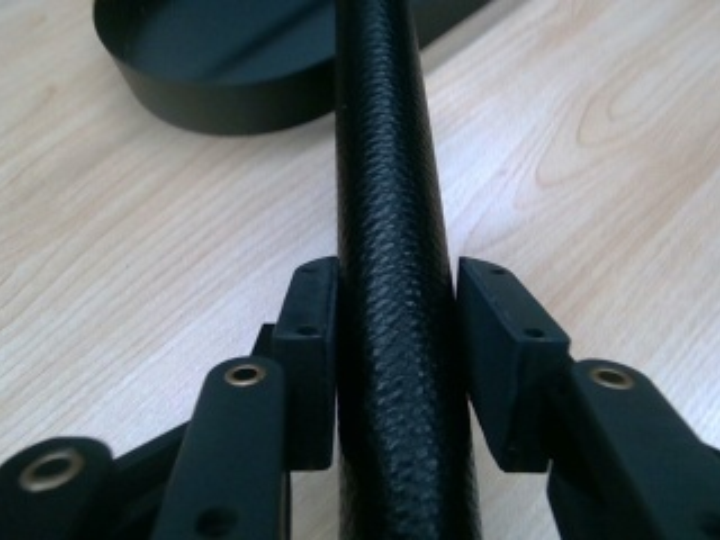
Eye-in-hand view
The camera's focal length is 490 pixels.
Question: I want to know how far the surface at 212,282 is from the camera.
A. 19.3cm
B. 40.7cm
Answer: A

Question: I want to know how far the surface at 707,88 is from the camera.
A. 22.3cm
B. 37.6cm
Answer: A

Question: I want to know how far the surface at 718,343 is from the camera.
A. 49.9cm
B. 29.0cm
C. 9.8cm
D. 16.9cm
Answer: D

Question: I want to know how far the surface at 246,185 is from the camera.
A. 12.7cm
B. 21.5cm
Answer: B

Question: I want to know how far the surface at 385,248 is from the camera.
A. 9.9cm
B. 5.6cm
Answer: A

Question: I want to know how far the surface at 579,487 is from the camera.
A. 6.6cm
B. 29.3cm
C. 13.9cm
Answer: A

